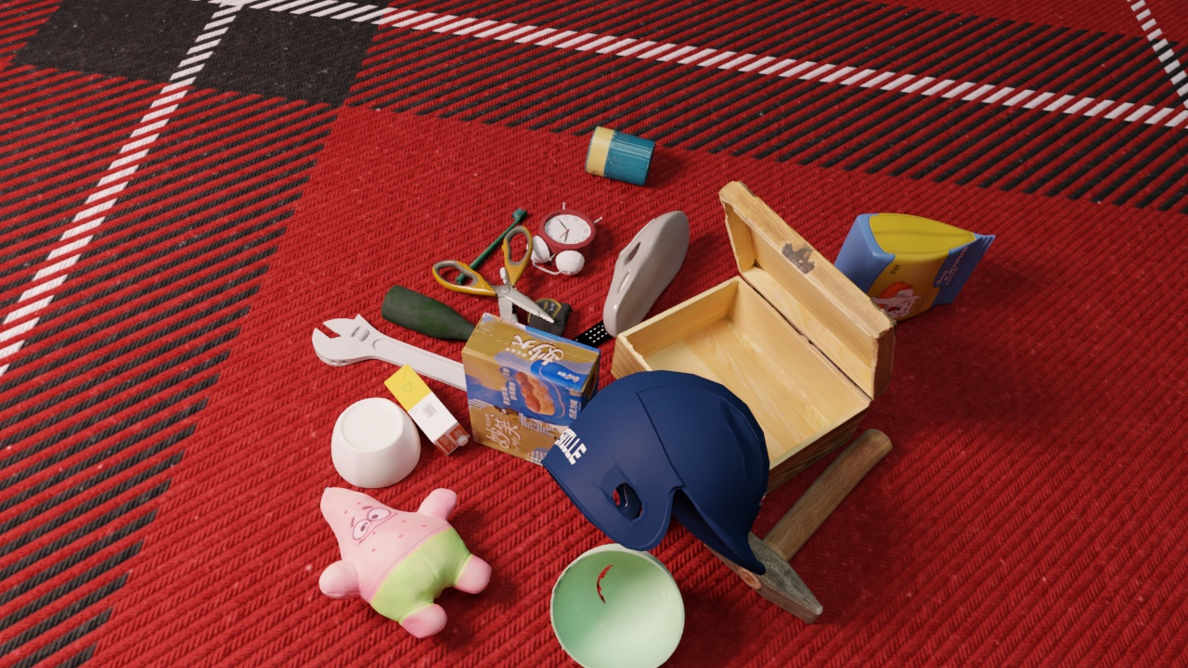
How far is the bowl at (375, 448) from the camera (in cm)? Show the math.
Opposite edges: (375, 397), (375, 488)
Physical size across the line of sight ≈ 11.8 cm
Apparent size = 488 − 397 = 91 px
Focal length ≈ 850 px
Depth = focal length × physical size ÷ apparent size = 850 × 11.8 ÷ 91 = 110.2 cm
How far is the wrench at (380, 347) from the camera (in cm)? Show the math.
Opposite edges: (312, 336), (462, 364)
Physical size across the line of sight ≈ 21.7 cm
Apparent size = √((462 − 312)² + (364 − 336)²) = 153 px
Depth = focal length × physical size ÷ apparent size = 850 × 21.7 ÷ 153 = 120.6 cm
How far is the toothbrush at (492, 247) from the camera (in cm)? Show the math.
Opposite edges: (524, 209), (459, 283)
Physical size across the line of sight ≈ 15.8 cm
Apparent size = √((524 − 459)² + (283 − 209)²) = 98 px
Depth = focal length × physical size ÷ apparent size = 850 × 15.8 ÷ 98 = 137.0 cm
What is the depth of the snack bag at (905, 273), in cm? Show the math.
Opposite edges: (835, 261), (979, 261)
Physical size across the line of sight ≈ 22.1 cm
Apparent size = 979 − 835 = 144 px
Depth = focal length × physical size ÷ apparent size = 850 × 22.1 ÷ 144 = 130.5 cm
